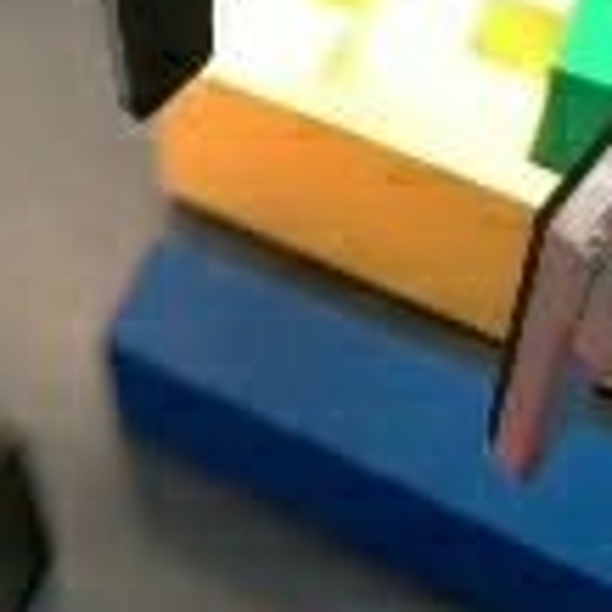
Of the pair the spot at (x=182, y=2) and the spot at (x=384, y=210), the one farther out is the spot at (x=384, y=210).
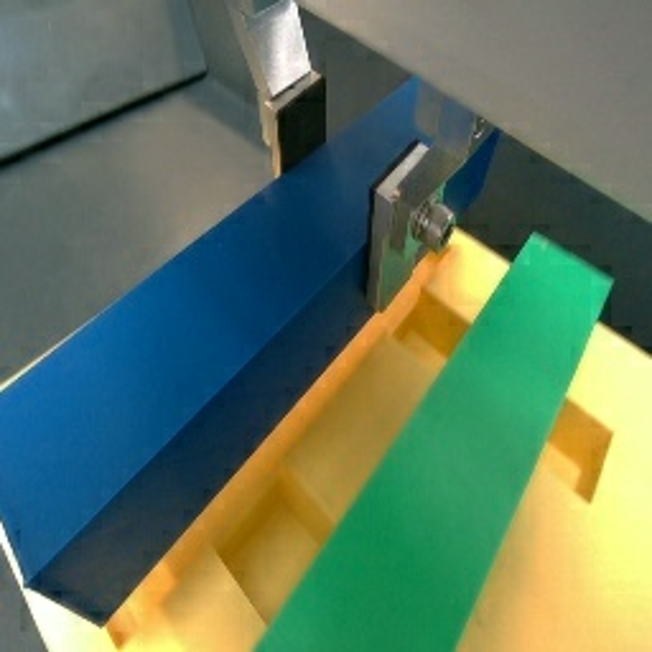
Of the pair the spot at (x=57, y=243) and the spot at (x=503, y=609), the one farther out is the spot at (x=57, y=243).
